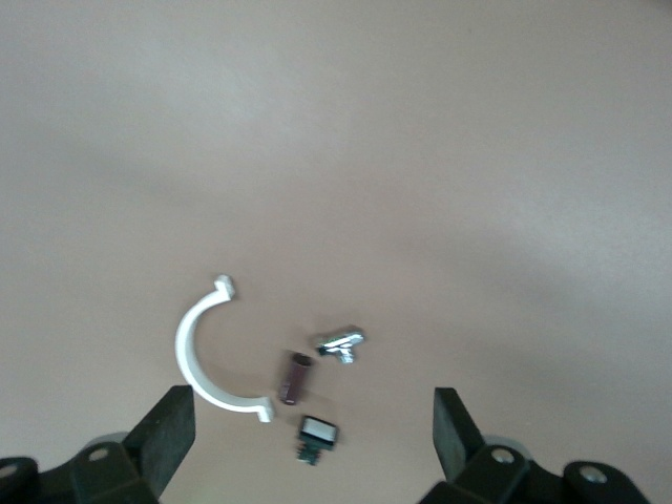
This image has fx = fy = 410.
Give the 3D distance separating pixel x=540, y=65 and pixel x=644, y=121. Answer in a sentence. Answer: Measured point to point, pixel x=540, y=65 and pixel x=644, y=121 are 13.1 centimetres apart.
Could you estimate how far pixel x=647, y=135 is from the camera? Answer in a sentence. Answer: The distance from the camera to pixel x=647, y=135 comes out to 44.9 centimetres.
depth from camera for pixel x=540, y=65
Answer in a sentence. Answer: The depth of pixel x=540, y=65 is 44.3 centimetres.
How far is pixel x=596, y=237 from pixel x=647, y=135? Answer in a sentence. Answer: Pixel x=647, y=135 lies at a distance from pixel x=596, y=237 of about 12.2 centimetres.
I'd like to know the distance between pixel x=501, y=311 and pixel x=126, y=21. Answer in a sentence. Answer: From pixel x=501, y=311 to pixel x=126, y=21 it is 55.9 centimetres.
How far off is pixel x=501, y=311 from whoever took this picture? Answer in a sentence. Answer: The z-distance from the camera to pixel x=501, y=311 is 49.9 centimetres.
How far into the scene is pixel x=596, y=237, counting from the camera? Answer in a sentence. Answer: The camera sees pixel x=596, y=237 at a depth of 47.4 centimetres.
